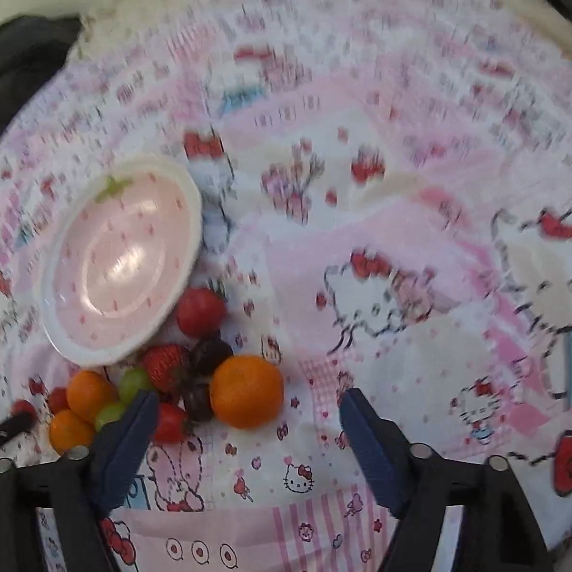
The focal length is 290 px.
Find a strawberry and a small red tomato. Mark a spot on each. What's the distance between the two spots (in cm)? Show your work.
Strawberry: at (164, 364), depth ~ 18.2 cm
Small red tomato: at (202, 310), depth ~ 18.4 cm
Difference in the image plane ~ 4.2 cm
Depth difference = 18.4 - 18.2 = 0.2 cm
Distance = sqrt(difference in the image plane**2 + depth difference**2) = sqrt(4.2**2 + 0.2**2) = 4.2 cm
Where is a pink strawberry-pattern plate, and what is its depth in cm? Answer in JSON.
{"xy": [122, 254], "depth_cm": 25.3}
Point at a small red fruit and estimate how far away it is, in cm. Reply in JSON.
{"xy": [59, 400], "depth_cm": 21.5}
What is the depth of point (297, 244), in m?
0.186
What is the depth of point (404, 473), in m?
0.064
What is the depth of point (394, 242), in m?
0.157
